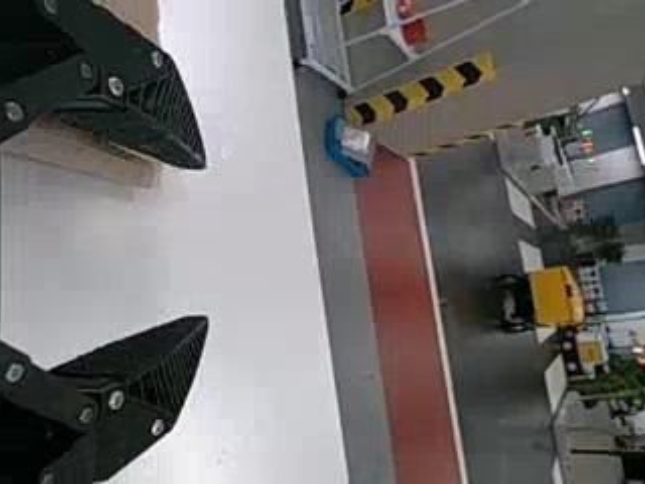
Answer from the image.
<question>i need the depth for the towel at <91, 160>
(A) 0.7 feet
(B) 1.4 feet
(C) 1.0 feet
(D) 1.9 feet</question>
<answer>(C)</answer>
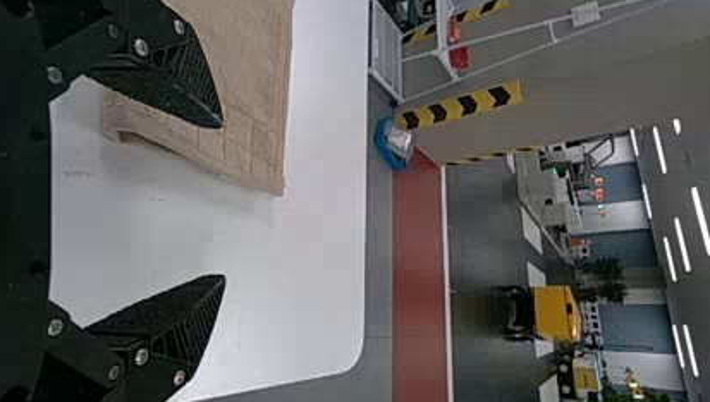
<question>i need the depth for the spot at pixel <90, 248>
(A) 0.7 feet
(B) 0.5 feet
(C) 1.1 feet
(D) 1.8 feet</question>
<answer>(A)</answer>
